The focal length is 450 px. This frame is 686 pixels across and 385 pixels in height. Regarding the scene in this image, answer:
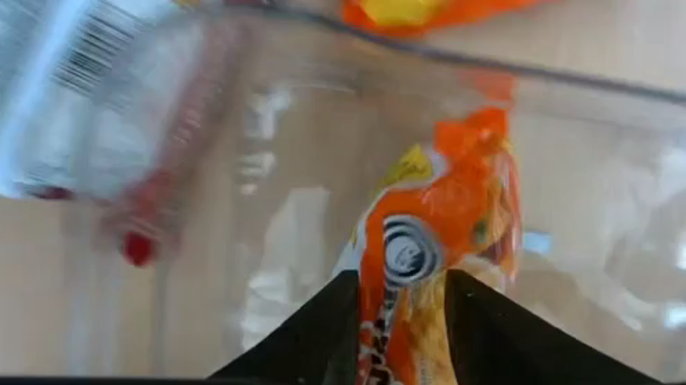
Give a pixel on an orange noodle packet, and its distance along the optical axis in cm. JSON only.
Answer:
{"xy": [429, 225], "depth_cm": 10.7}

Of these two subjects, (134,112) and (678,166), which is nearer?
(134,112)

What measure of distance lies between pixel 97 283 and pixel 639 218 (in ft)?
0.84

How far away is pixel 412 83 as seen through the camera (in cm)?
18.8

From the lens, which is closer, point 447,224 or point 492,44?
point 447,224

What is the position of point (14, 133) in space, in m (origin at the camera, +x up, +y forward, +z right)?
(0.019, 0.148, -0.106)

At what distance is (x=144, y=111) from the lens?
151mm

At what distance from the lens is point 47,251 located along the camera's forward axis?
19.7cm

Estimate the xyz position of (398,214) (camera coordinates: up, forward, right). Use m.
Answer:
(-0.005, 0.107, 0.013)

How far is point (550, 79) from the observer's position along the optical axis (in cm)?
19.0

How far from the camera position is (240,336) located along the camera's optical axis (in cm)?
21.2

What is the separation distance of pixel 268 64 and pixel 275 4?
0.02 meters

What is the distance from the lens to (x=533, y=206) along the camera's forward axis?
0.20 meters

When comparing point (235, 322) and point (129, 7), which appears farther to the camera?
point (235, 322)

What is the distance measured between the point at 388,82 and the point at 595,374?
14.8 cm

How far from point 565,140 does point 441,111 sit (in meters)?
0.06

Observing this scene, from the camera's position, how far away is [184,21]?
0.15 metres

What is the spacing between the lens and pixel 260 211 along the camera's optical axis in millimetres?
198
